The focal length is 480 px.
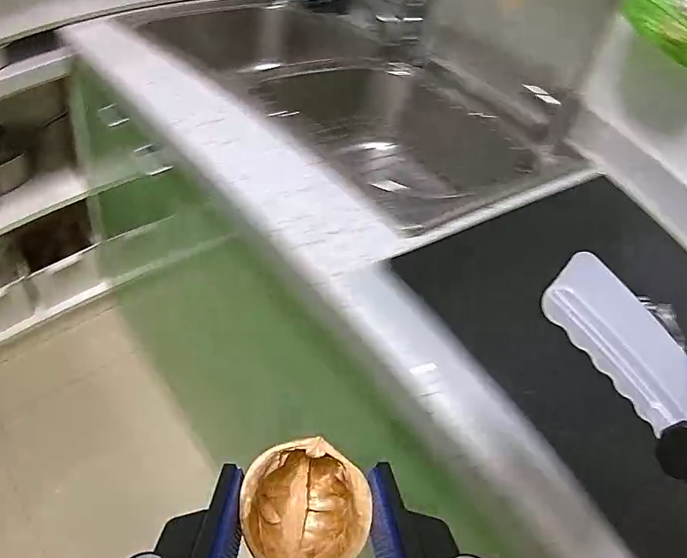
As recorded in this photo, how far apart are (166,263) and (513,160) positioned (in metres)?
0.512

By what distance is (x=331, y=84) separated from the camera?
0.670 m

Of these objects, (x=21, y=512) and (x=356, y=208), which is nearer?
(x=356, y=208)

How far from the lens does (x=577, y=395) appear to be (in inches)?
12.01

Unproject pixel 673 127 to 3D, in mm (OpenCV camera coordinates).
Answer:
(465, -236, 527)

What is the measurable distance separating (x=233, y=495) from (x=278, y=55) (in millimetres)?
1016

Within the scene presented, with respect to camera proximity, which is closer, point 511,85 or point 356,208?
point 356,208

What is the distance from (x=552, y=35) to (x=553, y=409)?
0.603 metres

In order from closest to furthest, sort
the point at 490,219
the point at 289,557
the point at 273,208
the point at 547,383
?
the point at 289,557 < the point at 547,383 < the point at 273,208 < the point at 490,219

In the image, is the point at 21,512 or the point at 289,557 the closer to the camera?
the point at 289,557

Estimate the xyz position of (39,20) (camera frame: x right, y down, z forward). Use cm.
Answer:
(-53.7, -51.8, 65.5)

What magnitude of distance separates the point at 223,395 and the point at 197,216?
0.331m

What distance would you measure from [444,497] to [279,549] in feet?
0.814

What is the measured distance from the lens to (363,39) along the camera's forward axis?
0.789 metres

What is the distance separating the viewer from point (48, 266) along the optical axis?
106.2 centimetres

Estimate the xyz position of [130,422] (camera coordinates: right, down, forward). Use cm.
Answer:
(-52.5, 34.3, 104.2)

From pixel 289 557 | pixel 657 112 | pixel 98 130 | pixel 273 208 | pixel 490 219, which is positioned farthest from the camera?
pixel 98 130

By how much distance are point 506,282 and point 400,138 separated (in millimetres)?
437

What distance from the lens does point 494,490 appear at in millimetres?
254

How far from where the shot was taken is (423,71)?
0.708 meters

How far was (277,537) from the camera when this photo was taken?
0.100 meters

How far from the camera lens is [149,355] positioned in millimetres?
1147

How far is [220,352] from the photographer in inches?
24.56
